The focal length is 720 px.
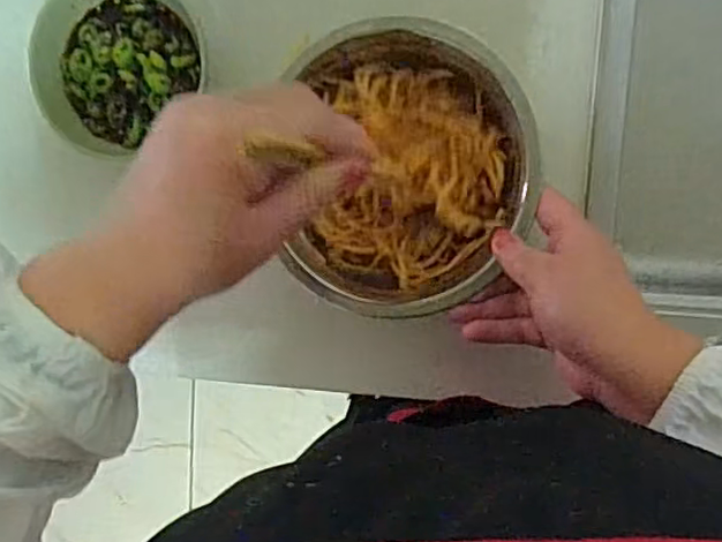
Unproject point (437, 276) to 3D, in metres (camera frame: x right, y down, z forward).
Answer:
(0.051, 0.005, 0.468)

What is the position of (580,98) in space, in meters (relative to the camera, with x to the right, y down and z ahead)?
(0.143, -0.109, 0.477)

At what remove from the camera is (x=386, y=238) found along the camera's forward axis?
46.9 centimetres

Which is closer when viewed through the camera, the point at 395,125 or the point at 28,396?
the point at 28,396

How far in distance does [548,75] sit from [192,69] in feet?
0.75

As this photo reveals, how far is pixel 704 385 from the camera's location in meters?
0.32

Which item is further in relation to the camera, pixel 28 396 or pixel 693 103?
pixel 693 103

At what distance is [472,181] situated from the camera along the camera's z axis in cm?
45.5

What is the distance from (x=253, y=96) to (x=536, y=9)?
257mm

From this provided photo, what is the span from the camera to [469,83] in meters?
0.46

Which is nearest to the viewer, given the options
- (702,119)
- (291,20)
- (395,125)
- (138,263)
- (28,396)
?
(28,396)

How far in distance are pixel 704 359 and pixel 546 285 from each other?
88mm

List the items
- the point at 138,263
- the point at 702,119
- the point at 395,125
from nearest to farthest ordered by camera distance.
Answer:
1. the point at 138,263
2. the point at 395,125
3. the point at 702,119

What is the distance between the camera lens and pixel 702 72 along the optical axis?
64.5 cm

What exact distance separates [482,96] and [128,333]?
26.6 cm

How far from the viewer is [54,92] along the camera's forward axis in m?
0.50

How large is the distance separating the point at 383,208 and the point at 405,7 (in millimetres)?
136

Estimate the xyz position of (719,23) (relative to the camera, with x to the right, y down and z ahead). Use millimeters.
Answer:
(312, -211, 641)

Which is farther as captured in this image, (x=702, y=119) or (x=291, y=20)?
(x=702, y=119)

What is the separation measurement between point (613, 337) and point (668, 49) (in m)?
0.40

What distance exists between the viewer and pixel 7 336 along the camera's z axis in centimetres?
27.4

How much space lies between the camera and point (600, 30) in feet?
1.54

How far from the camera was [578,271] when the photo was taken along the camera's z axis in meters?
0.38
